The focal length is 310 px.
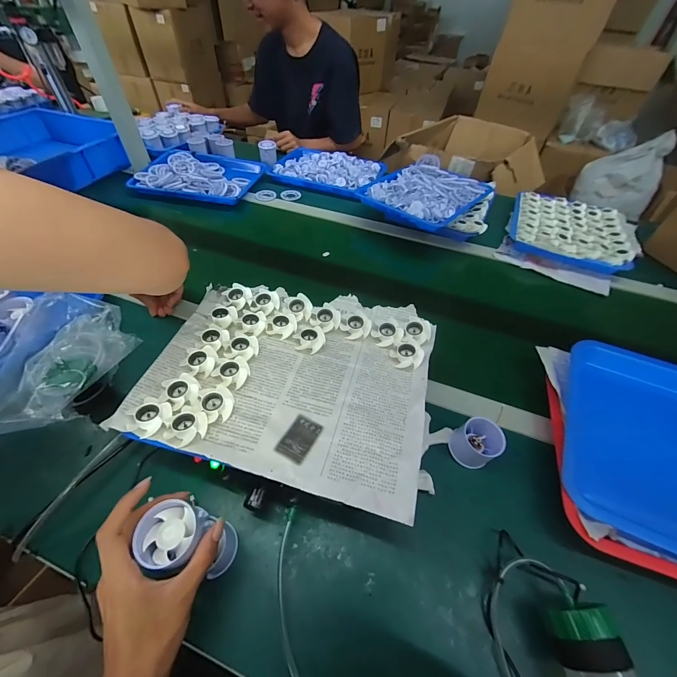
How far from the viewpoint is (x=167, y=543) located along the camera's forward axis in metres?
0.273

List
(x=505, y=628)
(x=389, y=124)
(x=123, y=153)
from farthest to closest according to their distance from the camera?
1. (x=389, y=124)
2. (x=123, y=153)
3. (x=505, y=628)

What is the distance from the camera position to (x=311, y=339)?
1.384 feet

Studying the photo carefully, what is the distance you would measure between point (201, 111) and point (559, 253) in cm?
133.2

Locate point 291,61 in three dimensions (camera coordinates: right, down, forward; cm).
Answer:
(-16.9, -99.5, 109.8)

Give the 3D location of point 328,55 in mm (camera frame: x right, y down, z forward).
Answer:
(-33, -928, 1001)

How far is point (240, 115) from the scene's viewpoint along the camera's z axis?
4.309 ft

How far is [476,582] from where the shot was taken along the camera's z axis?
33.8 cm

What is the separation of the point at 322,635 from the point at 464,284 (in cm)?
68.9

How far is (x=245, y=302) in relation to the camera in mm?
464

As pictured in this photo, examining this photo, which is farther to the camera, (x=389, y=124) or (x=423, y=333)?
(x=389, y=124)

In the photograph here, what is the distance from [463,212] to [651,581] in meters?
0.736

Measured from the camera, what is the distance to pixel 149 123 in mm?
1051

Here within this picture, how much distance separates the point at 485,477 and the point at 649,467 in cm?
40.6

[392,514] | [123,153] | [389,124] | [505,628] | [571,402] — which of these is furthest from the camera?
[389,124]

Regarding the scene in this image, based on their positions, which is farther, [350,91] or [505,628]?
[350,91]

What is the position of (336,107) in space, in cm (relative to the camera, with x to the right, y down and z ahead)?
(-0.8, -83.4, 110.5)

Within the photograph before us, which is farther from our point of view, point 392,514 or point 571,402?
point 571,402

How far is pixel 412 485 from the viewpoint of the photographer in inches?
12.06

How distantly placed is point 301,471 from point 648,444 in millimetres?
628

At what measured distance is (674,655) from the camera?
13.10 inches

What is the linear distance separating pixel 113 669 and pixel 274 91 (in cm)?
158.2

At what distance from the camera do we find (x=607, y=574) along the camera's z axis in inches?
13.89
